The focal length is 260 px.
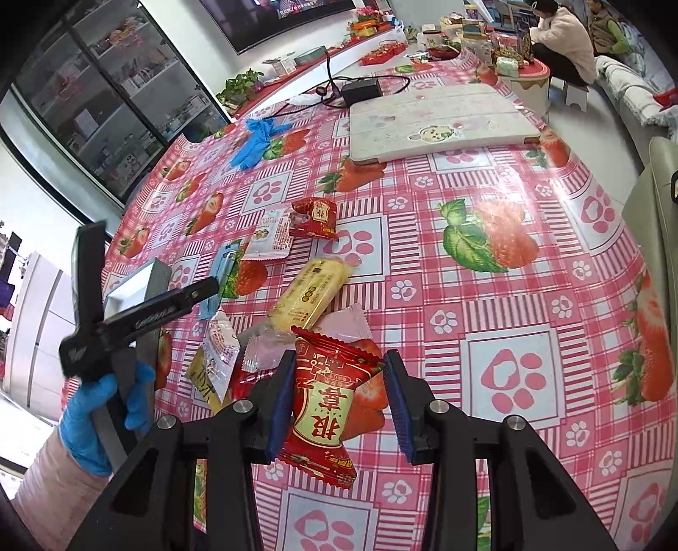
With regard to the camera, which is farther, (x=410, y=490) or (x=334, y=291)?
(x=334, y=291)

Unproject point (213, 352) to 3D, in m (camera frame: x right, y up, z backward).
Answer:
(-0.111, -0.053, -0.203)

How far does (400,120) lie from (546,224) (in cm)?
23.0

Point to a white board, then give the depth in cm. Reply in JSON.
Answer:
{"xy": [437, 123], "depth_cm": 26.3}

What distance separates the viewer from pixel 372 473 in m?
0.145

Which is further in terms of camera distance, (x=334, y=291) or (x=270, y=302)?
(x=270, y=302)

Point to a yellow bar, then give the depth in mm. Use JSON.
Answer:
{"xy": [309, 297], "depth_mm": 191}

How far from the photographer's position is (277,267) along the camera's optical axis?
25.5 cm

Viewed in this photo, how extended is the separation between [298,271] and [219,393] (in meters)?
0.132

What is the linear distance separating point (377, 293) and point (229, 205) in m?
0.277

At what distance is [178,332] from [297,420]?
0.835ft

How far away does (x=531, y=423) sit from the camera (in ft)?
0.399

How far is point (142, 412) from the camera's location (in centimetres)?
15.5

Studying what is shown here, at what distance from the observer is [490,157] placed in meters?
0.227

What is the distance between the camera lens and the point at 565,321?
0.137 metres

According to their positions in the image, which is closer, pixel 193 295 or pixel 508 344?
pixel 508 344

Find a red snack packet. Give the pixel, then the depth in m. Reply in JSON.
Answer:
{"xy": [326, 403], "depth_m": 0.101}

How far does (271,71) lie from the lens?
62.71 inches

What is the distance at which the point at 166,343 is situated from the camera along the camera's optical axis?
274 mm

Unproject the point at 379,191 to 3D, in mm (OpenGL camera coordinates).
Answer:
(39, 102, -256)

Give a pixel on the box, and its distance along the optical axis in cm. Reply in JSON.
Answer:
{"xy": [127, 293], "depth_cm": 36.5}
